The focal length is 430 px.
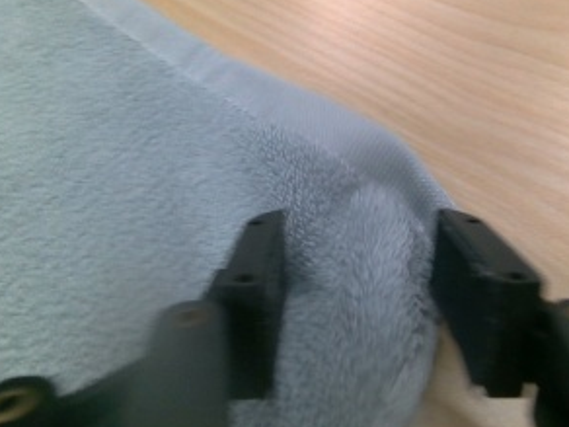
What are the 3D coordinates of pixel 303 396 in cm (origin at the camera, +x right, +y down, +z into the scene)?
(0.4, 3.8, 8.7)

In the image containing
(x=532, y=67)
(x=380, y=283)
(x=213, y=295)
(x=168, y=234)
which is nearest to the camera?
(x=213, y=295)

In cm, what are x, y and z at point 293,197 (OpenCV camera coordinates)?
(0.3, -0.4, 11.8)

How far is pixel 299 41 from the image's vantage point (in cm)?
16.8

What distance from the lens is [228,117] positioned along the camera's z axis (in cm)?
14.9

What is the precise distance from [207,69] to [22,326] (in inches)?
4.29

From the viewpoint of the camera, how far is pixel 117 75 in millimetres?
174

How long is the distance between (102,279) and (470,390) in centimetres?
9.0

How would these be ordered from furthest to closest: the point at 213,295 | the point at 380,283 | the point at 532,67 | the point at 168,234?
1. the point at 532,67
2. the point at 168,234
3. the point at 380,283
4. the point at 213,295

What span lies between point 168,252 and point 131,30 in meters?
0.119

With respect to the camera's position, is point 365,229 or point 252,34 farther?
point 252,34

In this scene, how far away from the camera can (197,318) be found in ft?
0.227

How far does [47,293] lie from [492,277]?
10.2 cm

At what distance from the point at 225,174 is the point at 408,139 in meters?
0.061

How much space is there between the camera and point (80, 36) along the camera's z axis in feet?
0.620

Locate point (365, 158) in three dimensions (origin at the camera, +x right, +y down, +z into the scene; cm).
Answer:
(2.4, -1.6, 12.1)

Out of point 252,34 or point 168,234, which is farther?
point 252,34

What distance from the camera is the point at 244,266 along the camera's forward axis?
0.079m

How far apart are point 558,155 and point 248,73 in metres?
0.113

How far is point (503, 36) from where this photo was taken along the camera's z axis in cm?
15.9

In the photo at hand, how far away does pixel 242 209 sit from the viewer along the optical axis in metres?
0.119

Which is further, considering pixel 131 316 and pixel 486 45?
pixel 486 45

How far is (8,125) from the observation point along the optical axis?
164mm
